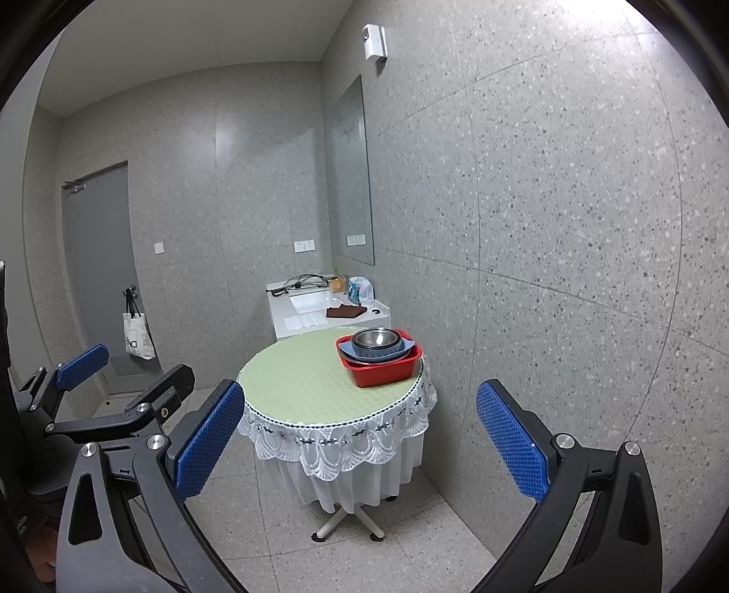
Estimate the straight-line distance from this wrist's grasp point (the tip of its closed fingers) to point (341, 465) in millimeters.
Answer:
600

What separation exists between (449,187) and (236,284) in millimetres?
1914

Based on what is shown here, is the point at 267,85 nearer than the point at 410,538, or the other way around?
the point at 410,538

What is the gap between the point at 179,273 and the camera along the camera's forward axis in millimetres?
2005

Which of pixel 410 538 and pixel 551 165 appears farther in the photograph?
pixel 410 538

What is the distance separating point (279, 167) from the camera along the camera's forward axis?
2.090 meters

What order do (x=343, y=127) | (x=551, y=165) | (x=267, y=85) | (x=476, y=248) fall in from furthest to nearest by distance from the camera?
(x=267, y=85)
(x=343, y=127)
(x=476, y=248)
(x=551, y=165)

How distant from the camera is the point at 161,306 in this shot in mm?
2001

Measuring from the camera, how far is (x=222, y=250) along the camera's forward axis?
2.100 metres

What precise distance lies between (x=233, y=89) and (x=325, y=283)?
1966 millimetres

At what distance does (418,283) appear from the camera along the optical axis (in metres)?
1.165

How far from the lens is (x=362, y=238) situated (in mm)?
1692

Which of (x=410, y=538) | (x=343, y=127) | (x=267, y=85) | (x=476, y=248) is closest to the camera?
(x=476, y=248)

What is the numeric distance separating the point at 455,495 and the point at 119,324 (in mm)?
2894

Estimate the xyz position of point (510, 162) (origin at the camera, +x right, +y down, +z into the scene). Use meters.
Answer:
(0.393, -0.355, 0.584)

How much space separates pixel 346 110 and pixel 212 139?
3.859ft

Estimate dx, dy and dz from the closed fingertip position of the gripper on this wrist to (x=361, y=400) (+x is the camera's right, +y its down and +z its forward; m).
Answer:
(0.007, 0.219, 0.556)

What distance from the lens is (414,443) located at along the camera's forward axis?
0.791 m

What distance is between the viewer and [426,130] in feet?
2.872

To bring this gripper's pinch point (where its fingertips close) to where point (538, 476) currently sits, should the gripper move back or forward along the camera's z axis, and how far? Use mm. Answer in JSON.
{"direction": "back", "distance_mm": 64}

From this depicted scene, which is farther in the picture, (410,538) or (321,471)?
(410,538)

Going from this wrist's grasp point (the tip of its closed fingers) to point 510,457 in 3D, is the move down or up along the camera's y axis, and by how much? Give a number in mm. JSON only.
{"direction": "down", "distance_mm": 25}

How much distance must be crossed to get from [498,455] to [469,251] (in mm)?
711

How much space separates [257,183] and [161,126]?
1123 millimetres

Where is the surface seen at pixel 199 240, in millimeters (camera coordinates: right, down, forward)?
(-1302, -493, 2008)

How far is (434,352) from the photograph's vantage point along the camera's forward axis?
3.699 feet

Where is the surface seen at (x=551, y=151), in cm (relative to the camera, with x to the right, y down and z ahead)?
(43.9, -33.6, 45.5)
